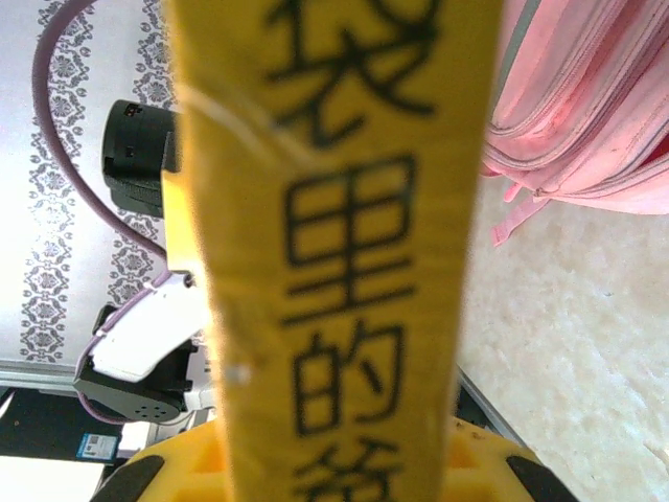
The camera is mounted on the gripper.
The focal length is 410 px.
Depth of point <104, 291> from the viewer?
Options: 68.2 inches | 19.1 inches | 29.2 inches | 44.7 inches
29.2 inches
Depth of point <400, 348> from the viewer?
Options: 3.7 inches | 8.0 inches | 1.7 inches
1.7 inches
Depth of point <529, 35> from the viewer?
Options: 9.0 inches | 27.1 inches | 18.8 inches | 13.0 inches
13.0 inches
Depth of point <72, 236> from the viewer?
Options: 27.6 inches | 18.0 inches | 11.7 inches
27.6 inches
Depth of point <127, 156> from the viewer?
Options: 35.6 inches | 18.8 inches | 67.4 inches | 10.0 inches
10.0 inches
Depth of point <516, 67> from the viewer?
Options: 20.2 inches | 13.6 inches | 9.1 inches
13.6 inches
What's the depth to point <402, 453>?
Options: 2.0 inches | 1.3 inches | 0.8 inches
2.0 inches
